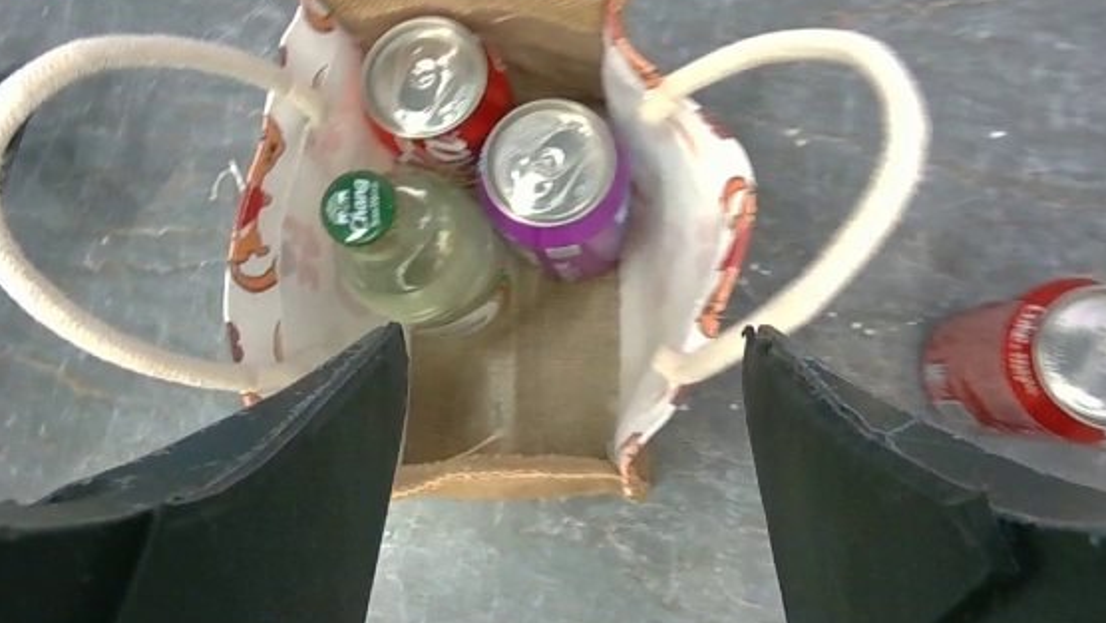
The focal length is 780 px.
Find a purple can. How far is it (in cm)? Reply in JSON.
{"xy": [553, 190], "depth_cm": 31.4}
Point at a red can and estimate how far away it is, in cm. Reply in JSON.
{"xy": [1081, 361], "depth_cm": 28.6}
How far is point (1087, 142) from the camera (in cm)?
41.3
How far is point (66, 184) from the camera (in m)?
0.457
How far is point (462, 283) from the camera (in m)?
0.320
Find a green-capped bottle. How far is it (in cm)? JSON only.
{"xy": [420, 251], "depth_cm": 29.8}
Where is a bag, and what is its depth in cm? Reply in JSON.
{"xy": [546, 409], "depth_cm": 41.0}
